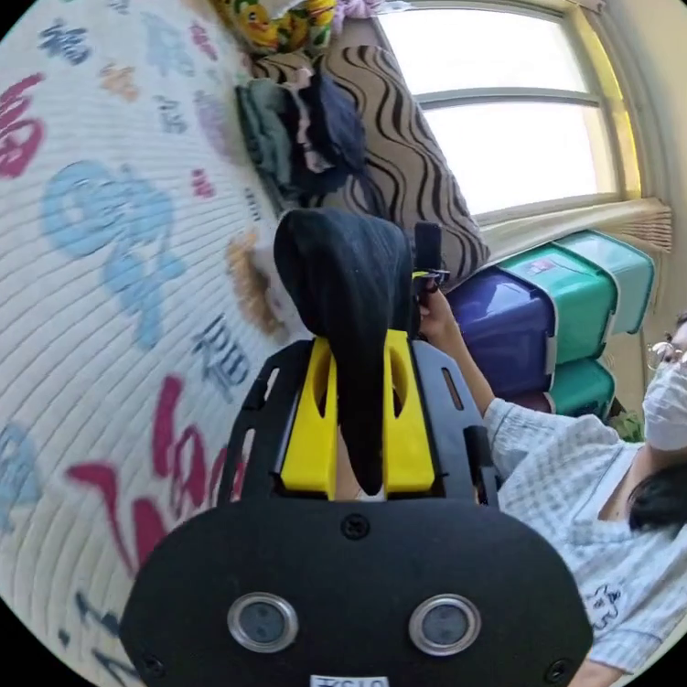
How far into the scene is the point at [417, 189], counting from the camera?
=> 84.7 cm
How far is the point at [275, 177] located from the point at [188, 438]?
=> 63.2 cm
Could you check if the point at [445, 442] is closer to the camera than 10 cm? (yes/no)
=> yes
